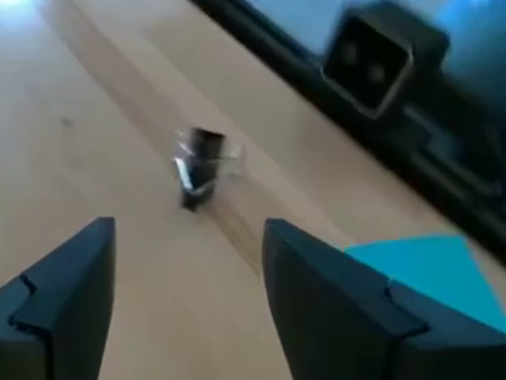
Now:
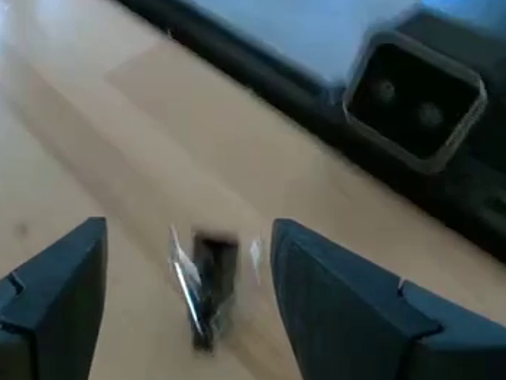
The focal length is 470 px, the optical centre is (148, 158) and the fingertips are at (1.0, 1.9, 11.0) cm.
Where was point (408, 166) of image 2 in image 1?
[358, 111]
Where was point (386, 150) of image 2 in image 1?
[345, 99]
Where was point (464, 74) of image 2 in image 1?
[402, 42]
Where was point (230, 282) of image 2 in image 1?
[214, 168]
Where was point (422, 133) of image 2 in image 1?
[370, 87]
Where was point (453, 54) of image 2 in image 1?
[398, 29]
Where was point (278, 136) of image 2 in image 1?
[271, 89]
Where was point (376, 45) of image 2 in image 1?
[347, 18]
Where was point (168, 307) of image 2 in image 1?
[166, 181]
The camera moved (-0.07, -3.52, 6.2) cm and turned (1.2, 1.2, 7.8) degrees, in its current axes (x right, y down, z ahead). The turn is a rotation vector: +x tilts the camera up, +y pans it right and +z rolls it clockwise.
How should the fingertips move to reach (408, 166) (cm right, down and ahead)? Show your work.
In image 1: (358, 111)
Lens distortion: small
Without the rotation = (358, 111) rotated by (-1.2, -1.2, -7.8) degrees = (338, 94)
Parallax in y = 94 - 166 = -72 px
Pixels from centre = 94 - 158 = -64 px
Depth = (focal length * move down - pixels from centre * move ahead) / parallax = (470 * (-3.52) - (-64) * 6.2) / (-72) = (-1654.4 - (-396.8)) / (-72) = -1257.6 / (-72) = 17.5 cm
Right of the camera = (x - centre x) * depth / focal length = (408 - 148) * 17.5 / 470 = 9.7 cm
Down from the camera = (y - centre y) * depth / focal length = (166 - 158) * 17.5 / 470 = 0.3 cm
From the fingertips = (right, down, depth) - fingertips = (9.7, 0.3, 17.5) - (1.0, 1.9, 11.0) = (8.7, -1.6, 6.5) cm
Is that point where the fingertips would close? no
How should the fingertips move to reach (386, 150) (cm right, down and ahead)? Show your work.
In image 1: (345, 99)
Lens distortion: small
Without the rotation = (345, 99) rotated by (-1.2, -1.2, -7.8) degrees = (324, 84)
Parallax in y = 84 - 150 = -66 px
Pixels from centre = 84 - 158 = -74 px
Depth = (focal length * move down - pixels from centre * move ahead) / parallax = (470 * (-3.52) - (-74) * 6.2) / (-66) = (-1654.4 - (-458.8)) / (-66) = -1195.6 / (-66) = 18.1 cm
Right of the camera = (x - centre x) * depth / focal length = (386 - 148) * 18.1 / 470 = 9.2 cm
Down from the camera = (y - centre y) * depth / focal length = (150 - 158) * 18.1 / 470 = -0.3 cm
From the fingertips = (right, down, depth) - fingertips = (9.2, -0.3, 18.1) - (1.0, 1.9, 11.0) = (8.2, -2.2, 7.1) cm
Is that point where the fingertips would close? no
